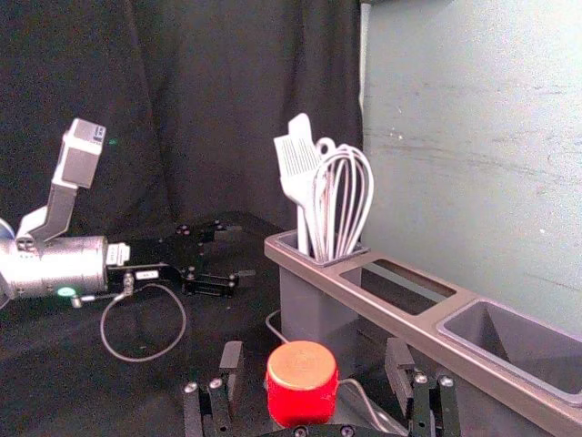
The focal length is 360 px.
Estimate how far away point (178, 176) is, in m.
0.742
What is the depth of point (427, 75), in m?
0.731
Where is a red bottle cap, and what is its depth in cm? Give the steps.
Location: (302, 369)
Opposite edges: (267, 384), (337, 382)
Size in the image = √((337 - 267)² + (384 - 382)²) = 70 px
True size ≈ 2.8 cm
Depth = focal length × true size / size in the image = 360 × 2.8 / 70 = 14.4 cm
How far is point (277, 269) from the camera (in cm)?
57.8
